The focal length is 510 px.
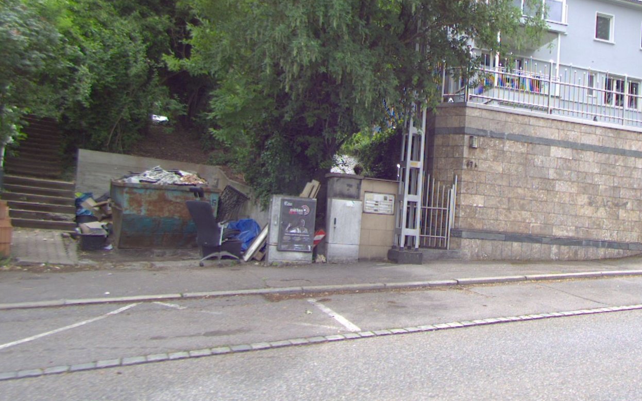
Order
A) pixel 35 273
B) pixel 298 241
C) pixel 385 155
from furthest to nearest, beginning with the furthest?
pixel 385 155 → pixel 298 241 → pixel 35 273

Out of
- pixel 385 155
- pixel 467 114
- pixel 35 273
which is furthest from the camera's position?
pixel 385 155

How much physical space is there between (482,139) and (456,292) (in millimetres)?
4796

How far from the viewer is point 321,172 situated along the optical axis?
10.4 metres

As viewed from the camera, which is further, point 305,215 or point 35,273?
point 305,215

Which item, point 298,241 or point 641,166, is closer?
point 298,241

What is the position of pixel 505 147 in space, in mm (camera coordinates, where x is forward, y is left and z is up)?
(11110, -4209, 1153)

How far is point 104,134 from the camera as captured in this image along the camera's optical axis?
14.8m

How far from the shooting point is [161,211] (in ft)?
33.5

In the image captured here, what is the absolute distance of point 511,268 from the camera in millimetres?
9035

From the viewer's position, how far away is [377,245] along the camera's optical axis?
33.1 feet

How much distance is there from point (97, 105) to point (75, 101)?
607 mm

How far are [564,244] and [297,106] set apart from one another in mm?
6812

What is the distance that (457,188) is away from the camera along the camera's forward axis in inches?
431

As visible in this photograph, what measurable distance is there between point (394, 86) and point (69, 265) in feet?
19.7

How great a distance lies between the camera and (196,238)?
914 centimetres

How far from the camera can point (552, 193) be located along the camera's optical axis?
11.3 m

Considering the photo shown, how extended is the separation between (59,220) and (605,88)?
13.0 meters

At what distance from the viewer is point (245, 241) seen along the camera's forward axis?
10929mm

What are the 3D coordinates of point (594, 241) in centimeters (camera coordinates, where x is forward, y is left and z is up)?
(1138, -654, -94)

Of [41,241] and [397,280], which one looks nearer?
[397,280]

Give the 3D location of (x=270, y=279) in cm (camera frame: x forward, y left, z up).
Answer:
(763, 71, -112)

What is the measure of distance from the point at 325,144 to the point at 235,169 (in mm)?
4924
